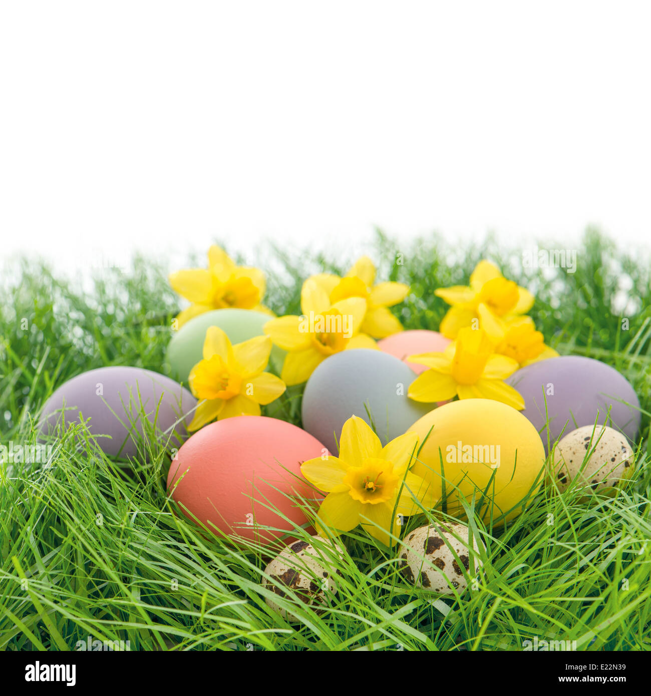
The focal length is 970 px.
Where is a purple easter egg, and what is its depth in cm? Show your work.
Pixel: (121, 407)
Opposite edges: (44, 406), (192, 408)
Size in the image = sqrt((192 - 44)**2 + (408 - 406)**2) = 148 px
Physical size ~ 5.7 cm
Distance = focal length * physical size / size in the image = 970 * 5.7 / 148 = 37.4 cm
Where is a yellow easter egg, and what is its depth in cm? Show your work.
Pixel: (479, 457)
Opposite edges: (414, 424), (538, 486)
Size in the image = sqrt((538 - 414)**2 + (486 - 424)**2) = 139 px
Physical size ~ 4.7 cm
Distance = focal length * physical size / size in the image = 970 * 4.7 / 139 = 32.8 cm
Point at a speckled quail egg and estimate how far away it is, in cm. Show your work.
Pixel: (303, 574)
Opposite edges: (267, 603), (340, 544)
Size in the image = sqrt((340 - 267)**2 + (603 - 544)**2) = 94 px
Physical size ~ 3.0 cm
Distance = focal length * physical size / size in the image = 970 * 3.0 / 94 = 31.0 cm
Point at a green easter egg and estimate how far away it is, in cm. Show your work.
Pixel: (233, 328)
Opposite edges: (167, 351), (273, 317)
Size in the image = sqrt((273 - 167)**2 + (351 - 317)**2) = 111 px
Physical size ~ 4.8 cm
Distance = focal length * physical size / size in the image = 970 * 4.8 / 111 = 41.9 cm
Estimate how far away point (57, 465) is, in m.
0.341
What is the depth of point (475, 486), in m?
0.321
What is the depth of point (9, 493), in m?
0.339
